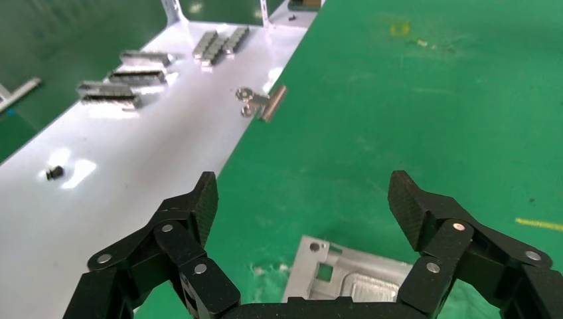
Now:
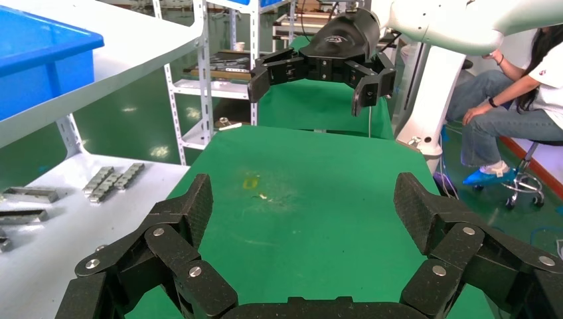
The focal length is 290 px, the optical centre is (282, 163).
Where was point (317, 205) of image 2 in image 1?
[504, 50]
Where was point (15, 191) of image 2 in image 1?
[130, 55]
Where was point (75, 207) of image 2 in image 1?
[188, 70]
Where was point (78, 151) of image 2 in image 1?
[177, 19]
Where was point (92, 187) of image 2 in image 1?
[201, 51]
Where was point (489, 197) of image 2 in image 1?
out of view
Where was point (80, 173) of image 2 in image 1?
[185, 38]
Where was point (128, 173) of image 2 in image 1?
[235, 37]
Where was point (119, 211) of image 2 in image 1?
[235, 74]
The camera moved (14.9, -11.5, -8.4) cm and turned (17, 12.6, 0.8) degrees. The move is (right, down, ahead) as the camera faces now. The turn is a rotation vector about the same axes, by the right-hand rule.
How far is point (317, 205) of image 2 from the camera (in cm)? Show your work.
Same point in image 1: (504, 50)
Lens distortion: small
Without the rotation = (504, 50) rotated by (-17, -12.6, -0.8) degrees = (406, 147)
Disparity in x = 406 - 317 = 89 px
Pixels from centre = 406 - 282 = 124 px
Depth = (focal length * move right - pixels from centre * move ahead) / disparity = (290 * 14.9 - 124 * (-8.4)) / 89 = (4321 - (-1041.6)) / 89 = 5362.6 / 89 = 60.3 cm
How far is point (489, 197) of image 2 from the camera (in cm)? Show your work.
Same point in image 1: out of view, so can't triangulate
Depth by eye: about 205.9 cm
